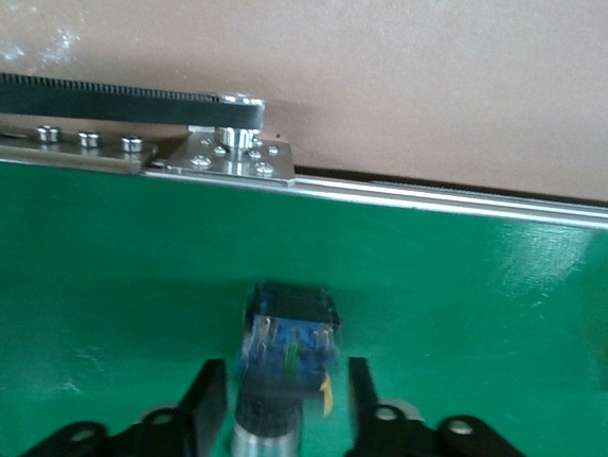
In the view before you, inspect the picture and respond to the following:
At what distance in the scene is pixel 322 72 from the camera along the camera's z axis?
0.664ft

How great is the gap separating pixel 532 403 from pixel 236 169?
0.636 feet

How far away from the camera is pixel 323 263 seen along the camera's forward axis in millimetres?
169

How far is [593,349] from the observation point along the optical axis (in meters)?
0.201

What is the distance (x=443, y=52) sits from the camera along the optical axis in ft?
0.666

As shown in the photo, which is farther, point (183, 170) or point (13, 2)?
point (13, 2)

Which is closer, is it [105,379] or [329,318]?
[329,318]

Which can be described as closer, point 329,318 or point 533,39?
point 329,318

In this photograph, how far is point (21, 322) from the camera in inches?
6.71

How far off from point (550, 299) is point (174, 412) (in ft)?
0.547

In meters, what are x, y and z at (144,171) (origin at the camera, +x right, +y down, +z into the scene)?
(-0.058, -0.021, 0.150)

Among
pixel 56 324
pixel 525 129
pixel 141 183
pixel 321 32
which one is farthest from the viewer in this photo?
pixel 525 129

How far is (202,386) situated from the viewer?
0.137 meters

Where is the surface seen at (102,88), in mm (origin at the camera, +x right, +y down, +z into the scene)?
(-80, -56, 163)

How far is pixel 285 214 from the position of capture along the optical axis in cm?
15.8

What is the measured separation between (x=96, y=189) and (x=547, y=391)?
233 mm

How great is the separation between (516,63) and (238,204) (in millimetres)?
163

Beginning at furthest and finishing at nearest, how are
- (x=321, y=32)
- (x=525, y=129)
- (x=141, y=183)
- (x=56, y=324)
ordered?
(x=525, y=129)
(x=321, y=32)
(x=56, y=324)
(x=141, y=183)

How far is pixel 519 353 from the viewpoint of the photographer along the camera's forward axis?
0.650ft

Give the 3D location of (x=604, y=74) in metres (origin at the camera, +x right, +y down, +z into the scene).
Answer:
(0.161, -0.082, 0.214)

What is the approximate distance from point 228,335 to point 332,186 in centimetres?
7.9

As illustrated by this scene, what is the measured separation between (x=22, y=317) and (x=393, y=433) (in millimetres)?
153

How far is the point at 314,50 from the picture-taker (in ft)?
0.649
